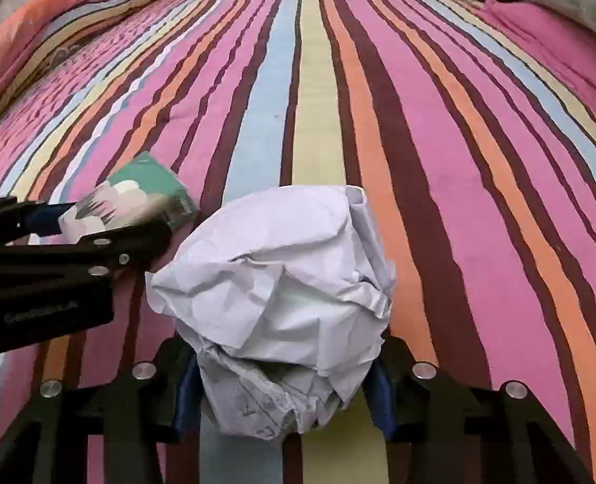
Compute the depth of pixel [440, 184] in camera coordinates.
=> 0.169 meters
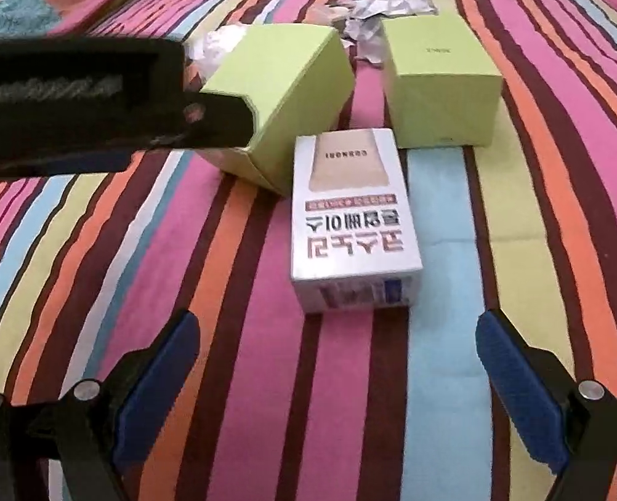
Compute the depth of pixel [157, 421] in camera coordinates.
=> 0.084 meters
